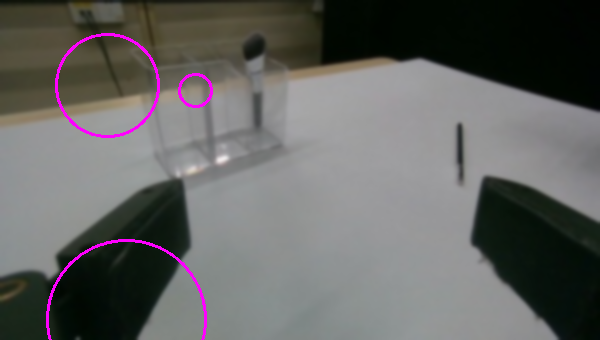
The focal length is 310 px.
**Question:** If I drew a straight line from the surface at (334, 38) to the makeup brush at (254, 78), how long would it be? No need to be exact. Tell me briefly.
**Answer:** Looks like 131 centimetres.

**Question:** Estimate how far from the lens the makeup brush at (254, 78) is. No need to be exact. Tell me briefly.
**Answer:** It's about 28 centimetres away.

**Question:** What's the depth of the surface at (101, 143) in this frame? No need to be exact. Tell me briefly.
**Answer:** 32 centimetres from the camera.

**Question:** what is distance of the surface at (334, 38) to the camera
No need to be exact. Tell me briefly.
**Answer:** I'd estimate 145 centimetres.

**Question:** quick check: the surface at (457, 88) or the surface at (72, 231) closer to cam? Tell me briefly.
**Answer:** Closer: the surface at (72, 231)

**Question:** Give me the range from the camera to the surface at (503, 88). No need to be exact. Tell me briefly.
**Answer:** The surface at (503, 88) sits about 56 centimetres away.

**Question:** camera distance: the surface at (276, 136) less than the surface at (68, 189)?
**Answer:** No

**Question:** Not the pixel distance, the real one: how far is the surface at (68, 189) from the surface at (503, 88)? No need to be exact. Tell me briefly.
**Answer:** It comes to 67 centimetres.

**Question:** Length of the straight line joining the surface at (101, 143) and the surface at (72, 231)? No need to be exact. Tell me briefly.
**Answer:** Roughly 13 centimetres in a straight line.

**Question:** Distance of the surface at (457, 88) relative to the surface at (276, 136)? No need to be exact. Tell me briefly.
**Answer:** Somewhere around 39 centimetres.

